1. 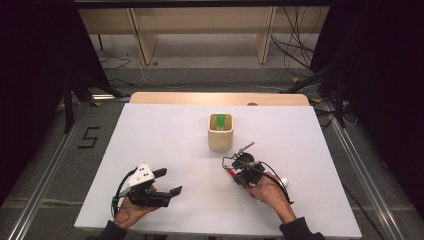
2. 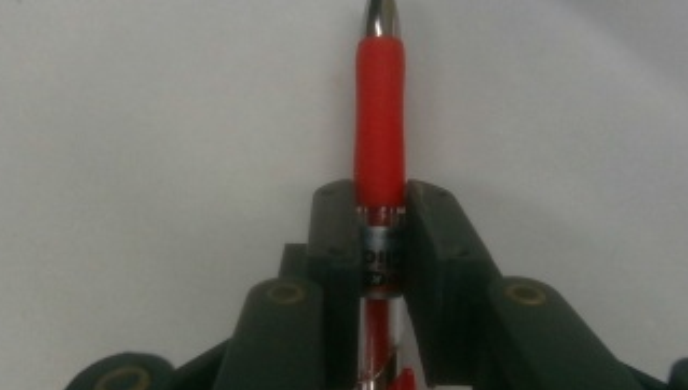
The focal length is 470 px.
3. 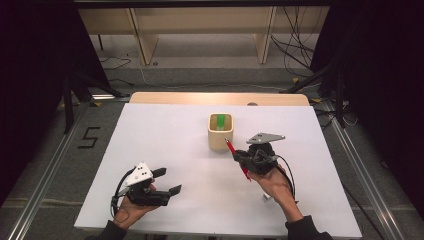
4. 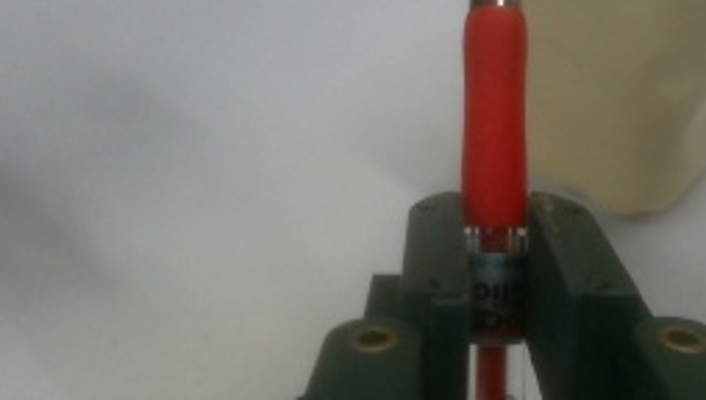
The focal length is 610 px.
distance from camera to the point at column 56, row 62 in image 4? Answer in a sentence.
The point at column 56, row 62 in image 4 sits about 36.2 cm away.
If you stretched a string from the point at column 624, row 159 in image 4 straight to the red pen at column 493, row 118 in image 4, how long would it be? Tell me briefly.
~12.9 cm
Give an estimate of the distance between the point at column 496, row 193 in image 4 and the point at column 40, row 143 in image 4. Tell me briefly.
About 29.5 cm.
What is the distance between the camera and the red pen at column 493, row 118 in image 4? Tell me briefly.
Depth: 8.5 cm.
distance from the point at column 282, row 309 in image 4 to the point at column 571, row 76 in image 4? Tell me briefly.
Best guess: 13.4 cm.
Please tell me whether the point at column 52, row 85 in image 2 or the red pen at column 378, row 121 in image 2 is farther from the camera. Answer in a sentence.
It's the point at column 52, row 85 in image 2.
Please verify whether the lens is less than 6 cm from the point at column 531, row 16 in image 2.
no
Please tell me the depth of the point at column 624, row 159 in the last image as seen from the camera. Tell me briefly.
Depth: 19.2 cm.
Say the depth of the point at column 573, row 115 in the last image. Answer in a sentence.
The camera is 19.1 cm from the point at column 573, row 115 in the last image.
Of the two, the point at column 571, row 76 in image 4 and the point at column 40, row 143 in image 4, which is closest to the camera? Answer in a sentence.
The point at column 571, row 76 in image 4 is closest.
